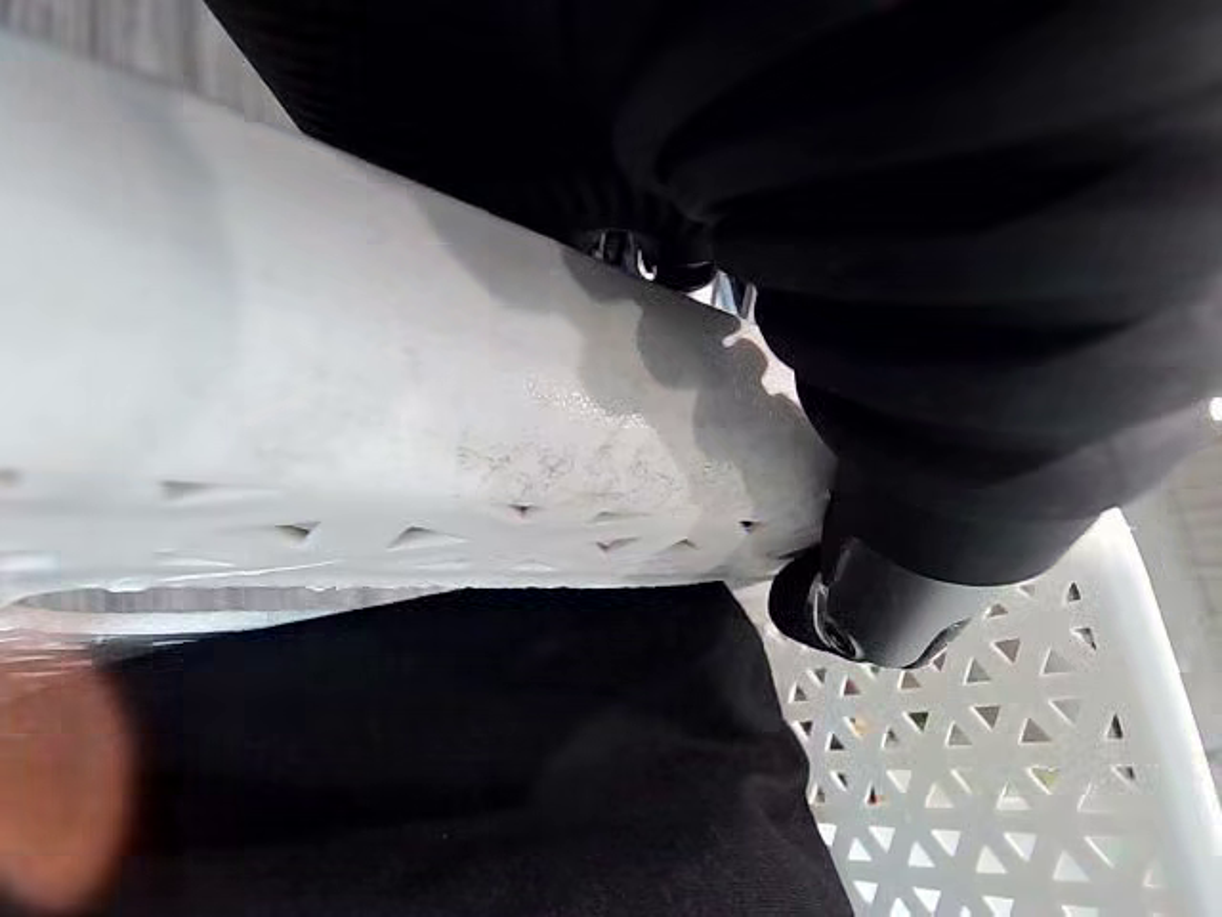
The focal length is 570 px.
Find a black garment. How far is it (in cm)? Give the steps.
Position in the image: (379, 715)
Edges: (138, 751), (799, 751)
Apparent size = 799 - 138 = 661 px
Physical size ≈ 12.1 cm
Depth = focal length · physical size / apparent size = 570 · 12.1 / 661 = 10.4 cm
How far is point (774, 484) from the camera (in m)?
0.08
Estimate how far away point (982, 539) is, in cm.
6.2
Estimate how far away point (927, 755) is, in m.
0.15
